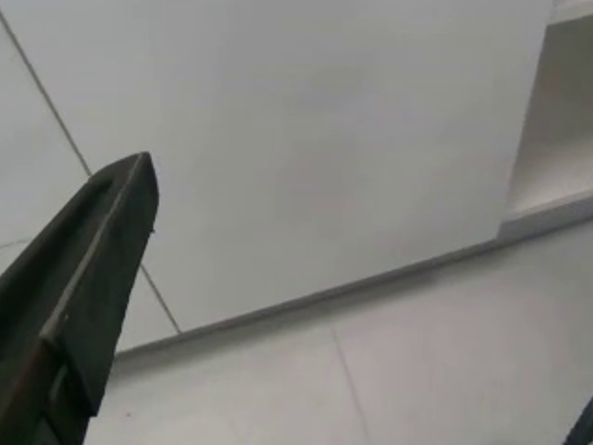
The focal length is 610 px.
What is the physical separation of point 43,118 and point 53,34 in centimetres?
6.9

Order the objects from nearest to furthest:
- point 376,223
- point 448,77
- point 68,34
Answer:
point 68,34 → point 448,77 → point 376,223

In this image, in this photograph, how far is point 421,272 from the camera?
0.818 m

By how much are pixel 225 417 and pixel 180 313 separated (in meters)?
0.152

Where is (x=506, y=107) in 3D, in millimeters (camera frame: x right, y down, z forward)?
(188, -103, 534)

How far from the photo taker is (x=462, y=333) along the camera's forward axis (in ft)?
2.484

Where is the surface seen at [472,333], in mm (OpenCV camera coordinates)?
(220, 139, 756)

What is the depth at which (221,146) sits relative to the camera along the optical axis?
486mm

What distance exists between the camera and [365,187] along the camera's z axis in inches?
22.63

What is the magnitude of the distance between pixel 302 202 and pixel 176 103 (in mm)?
168

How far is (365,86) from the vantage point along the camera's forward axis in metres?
0.472

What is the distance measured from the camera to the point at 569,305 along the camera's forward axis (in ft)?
2.504

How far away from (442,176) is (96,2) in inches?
13.95

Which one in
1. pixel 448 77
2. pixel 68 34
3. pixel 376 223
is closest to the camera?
pixel 68 34

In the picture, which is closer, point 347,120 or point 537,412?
point 347,120

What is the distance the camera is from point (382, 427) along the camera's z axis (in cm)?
70.0

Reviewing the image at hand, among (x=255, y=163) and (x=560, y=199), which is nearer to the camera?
(x=255, y=163)

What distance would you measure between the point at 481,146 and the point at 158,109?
30.5cm

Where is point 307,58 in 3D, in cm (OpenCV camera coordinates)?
(0.9, -11.7, 43.7)

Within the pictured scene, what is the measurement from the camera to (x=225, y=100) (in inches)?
17.65

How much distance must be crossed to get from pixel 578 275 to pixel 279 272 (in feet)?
1.359

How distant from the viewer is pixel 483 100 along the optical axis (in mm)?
519

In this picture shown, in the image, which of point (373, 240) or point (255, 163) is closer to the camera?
point (255, 163)
